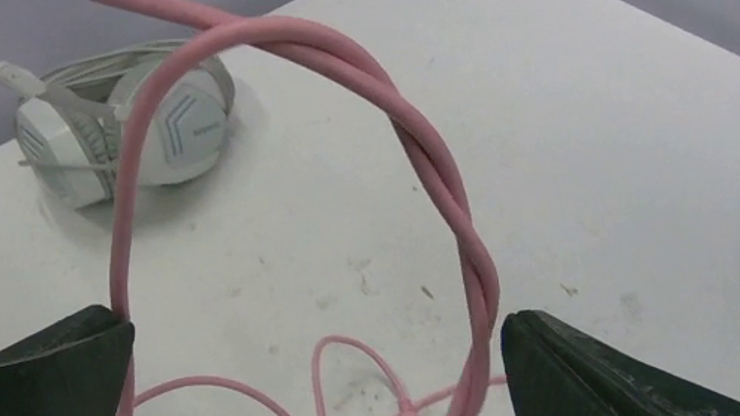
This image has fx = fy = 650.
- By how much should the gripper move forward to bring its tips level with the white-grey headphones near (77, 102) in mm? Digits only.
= 301
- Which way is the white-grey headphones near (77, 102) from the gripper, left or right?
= left
